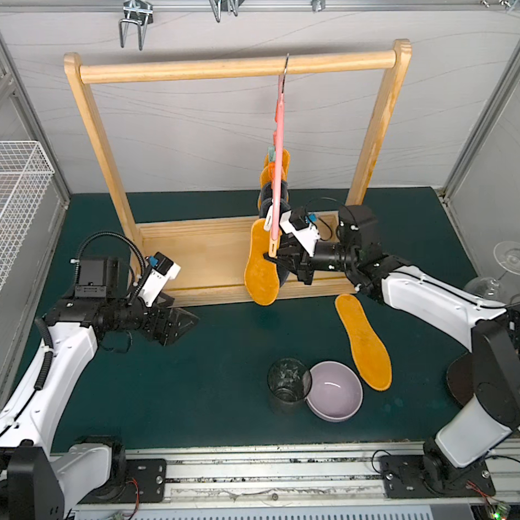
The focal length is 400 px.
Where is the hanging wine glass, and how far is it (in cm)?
(515, 258), 68.0 cm
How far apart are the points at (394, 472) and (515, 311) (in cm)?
44.4
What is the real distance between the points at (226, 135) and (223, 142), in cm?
2.2
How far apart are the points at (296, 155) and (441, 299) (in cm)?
72.5
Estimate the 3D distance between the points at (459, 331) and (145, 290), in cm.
49.8
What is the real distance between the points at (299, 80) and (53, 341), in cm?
79.5
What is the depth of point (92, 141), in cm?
70.8
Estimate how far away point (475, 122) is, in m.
1.094
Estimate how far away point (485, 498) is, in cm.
73.4
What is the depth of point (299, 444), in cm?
80.0
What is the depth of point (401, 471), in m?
0.758
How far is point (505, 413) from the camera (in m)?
0.480
